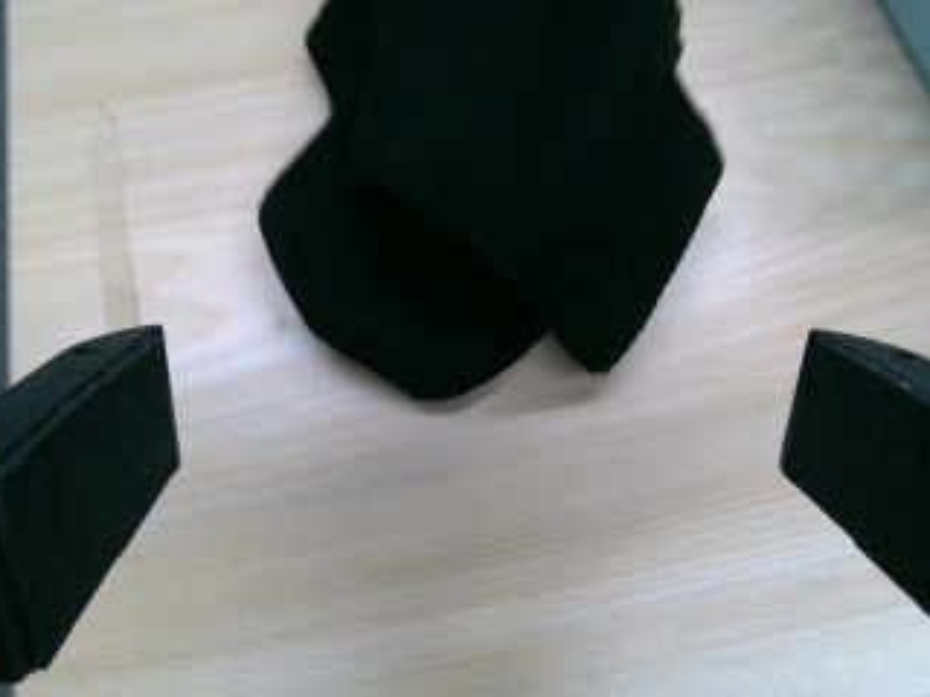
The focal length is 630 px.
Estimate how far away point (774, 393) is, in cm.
17.0
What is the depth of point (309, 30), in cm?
20.2
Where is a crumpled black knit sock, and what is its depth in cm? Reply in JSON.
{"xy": [504, 204], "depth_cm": 14.3}
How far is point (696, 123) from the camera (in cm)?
17.6
